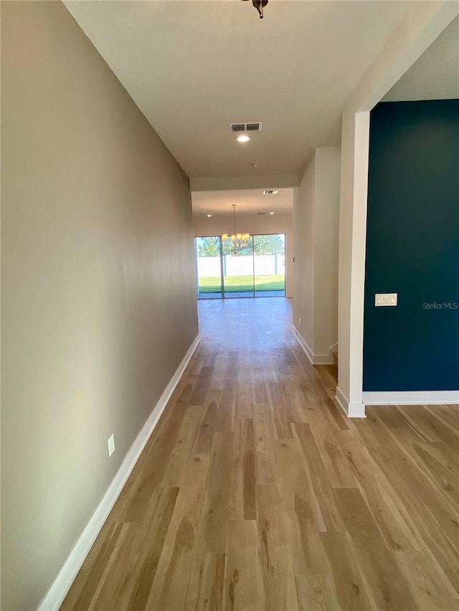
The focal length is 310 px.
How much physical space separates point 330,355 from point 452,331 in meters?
1.58

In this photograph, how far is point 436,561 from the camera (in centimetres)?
146

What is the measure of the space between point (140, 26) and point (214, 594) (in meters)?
2.84

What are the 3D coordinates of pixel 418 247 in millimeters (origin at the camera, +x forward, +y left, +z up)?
(2795, -1724, 530)

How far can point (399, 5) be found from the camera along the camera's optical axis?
5.24 feet

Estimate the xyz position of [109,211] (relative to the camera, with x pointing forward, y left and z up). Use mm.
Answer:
(1922, 754, 589)

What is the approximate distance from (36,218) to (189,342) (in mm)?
3656

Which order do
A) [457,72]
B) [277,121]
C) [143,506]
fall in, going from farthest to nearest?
[277,121] > [457,72] > [143,506]

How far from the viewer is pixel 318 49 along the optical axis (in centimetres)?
191

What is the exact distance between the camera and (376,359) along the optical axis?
2.94 m

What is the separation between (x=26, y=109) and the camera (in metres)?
1.18

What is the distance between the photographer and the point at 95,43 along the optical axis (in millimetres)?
1756

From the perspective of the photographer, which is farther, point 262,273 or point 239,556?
point 262,273

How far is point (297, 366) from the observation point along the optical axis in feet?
13.6

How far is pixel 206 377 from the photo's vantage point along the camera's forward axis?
390 centimetres

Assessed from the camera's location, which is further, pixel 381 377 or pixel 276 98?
pixel 381 377

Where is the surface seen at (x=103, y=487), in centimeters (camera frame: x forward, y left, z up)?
(178, 73, -106)

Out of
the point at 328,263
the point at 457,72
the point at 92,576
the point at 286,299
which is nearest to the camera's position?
the point at 92,576

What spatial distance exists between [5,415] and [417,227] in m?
3.21

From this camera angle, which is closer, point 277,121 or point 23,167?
point 23,167

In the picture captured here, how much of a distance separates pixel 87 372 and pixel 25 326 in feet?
1.77

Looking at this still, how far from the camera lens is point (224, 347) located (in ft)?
16.8

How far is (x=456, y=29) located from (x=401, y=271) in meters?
1.68
